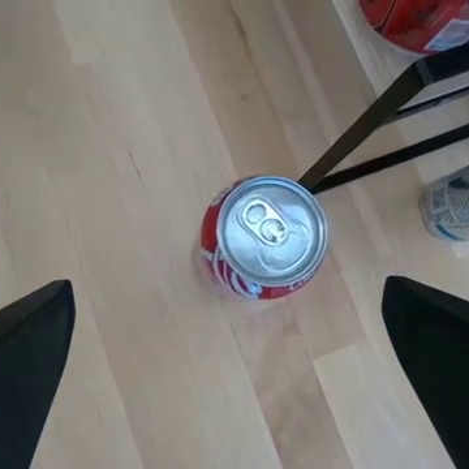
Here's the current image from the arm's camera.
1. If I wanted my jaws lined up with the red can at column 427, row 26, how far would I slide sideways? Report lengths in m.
I'd say 0.088 m right.
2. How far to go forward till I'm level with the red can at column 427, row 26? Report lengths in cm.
9.9 cm or so.
